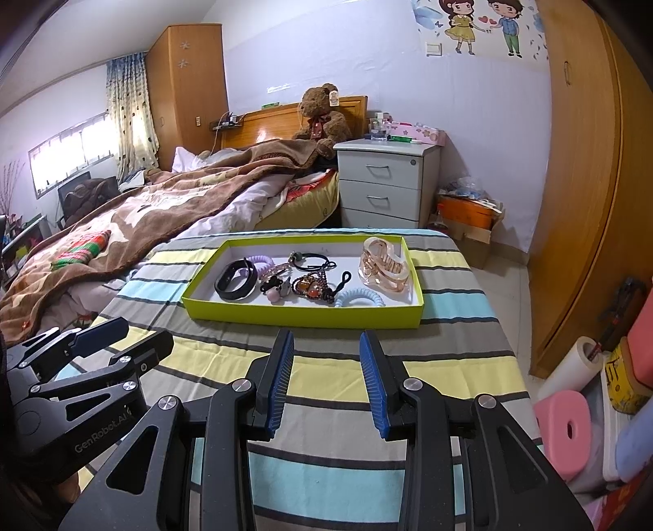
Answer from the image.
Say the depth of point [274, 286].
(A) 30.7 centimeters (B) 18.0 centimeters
(A)

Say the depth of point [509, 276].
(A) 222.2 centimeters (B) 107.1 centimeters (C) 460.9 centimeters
(B)

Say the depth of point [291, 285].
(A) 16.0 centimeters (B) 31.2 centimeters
(B)

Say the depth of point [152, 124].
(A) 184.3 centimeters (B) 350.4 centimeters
(A)

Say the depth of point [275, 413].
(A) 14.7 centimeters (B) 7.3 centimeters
(B)

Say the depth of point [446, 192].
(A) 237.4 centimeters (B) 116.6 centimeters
(B)

